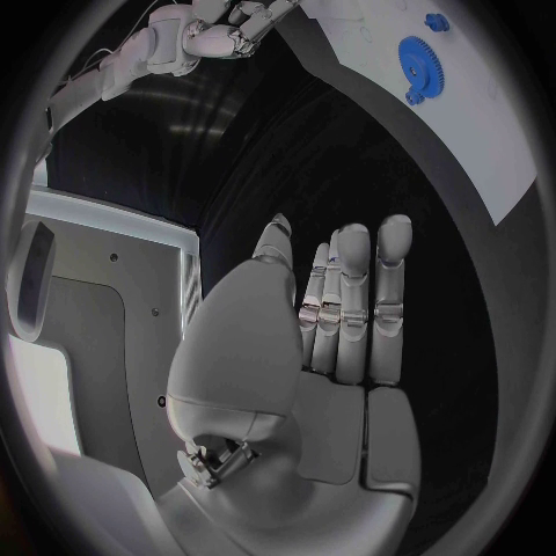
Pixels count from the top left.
Out of the point at (169,287) and the point at (147,333), which is closer in? Answer: the point at (147,333)
Along the viewing direction, how far away is the point at (160,241)? No need to be exact. Answer: 157 centimetres
Depth reading at the point at (160,411)? No need to be exact. Answer: 108 centimetres
Please tell me the depth of the point at (160,219) as seen from the camera. No need to be exact. Answer: 162 centimetres
Which of the point at (209,199) and the point at (238,132) is at the greater distance from the camera? Answer: the point at (209,199)
